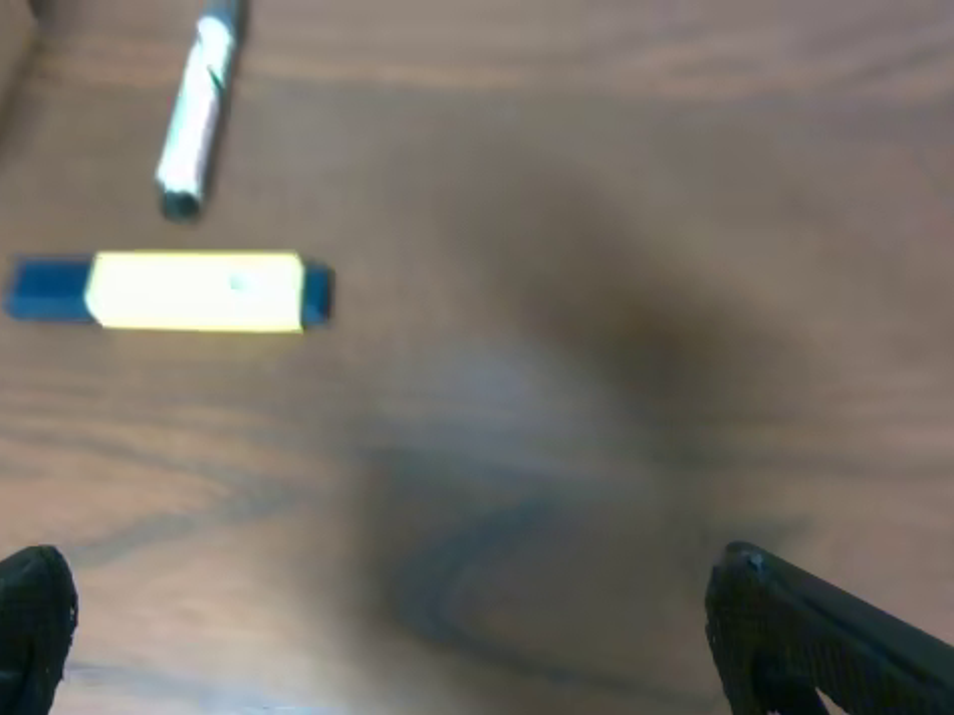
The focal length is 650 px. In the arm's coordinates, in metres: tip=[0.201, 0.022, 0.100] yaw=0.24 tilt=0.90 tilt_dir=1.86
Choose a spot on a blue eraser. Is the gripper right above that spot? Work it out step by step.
Blue eraser: pixel (51, 280)
Spot straight below the gripper: (410, 644)
Offset right in the image ≈ -0.129 m
Offset up in the image ≈ 0.120 m
Image right, in the arm's axes = (cos(yaw), sin(yaw)) = (cos(0.24), sin(0.24)) = (0.971, 0.238)
Image up, in the arm's axes = (-sin(yaw), cos(yaw)) = (-0.238, 0.971)
Move = offset right × image right + offset up × image up = -0.129 × (0.971, 0.238) + 0.120 × (-0.238, 0.971) = (-0.154, 0.086) m
Target = tip + move = (0.201, 0.022) + (-0.154, 0.086) = (0.047, 0.108) m
Length of the move = √((-0.154)² + 0.086²) = 0.176 m
Lined up (within 0.02 m)? 0.176 ≥ 0.02, so no
